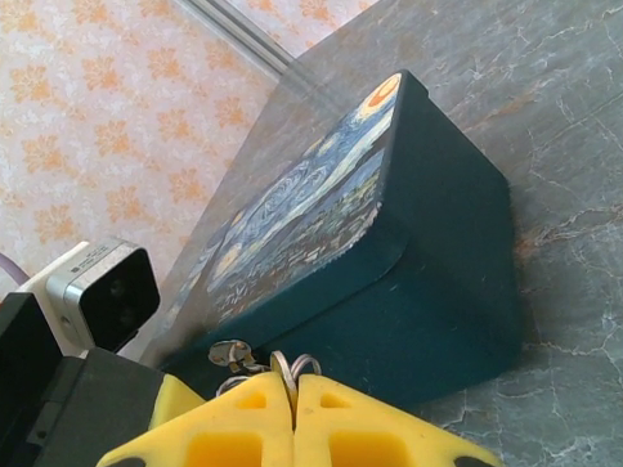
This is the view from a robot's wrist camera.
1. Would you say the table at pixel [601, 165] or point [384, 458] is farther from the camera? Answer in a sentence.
Comparing point [384, 458] and the table at pixel [601, 165], the more distant object is the table at pixel [601, 165].
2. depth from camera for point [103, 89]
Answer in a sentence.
The photo places point [103, 89] at a depth of 27.5in.
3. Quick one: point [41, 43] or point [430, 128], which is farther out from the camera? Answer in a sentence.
Of the pair point [430, 128] and point [41, 43], the one farther out is point [41, 43].
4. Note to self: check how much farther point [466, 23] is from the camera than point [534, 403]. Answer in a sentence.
Along the depth axis, point [466, 23] lies beyond point [534, 403] by 7.7in.
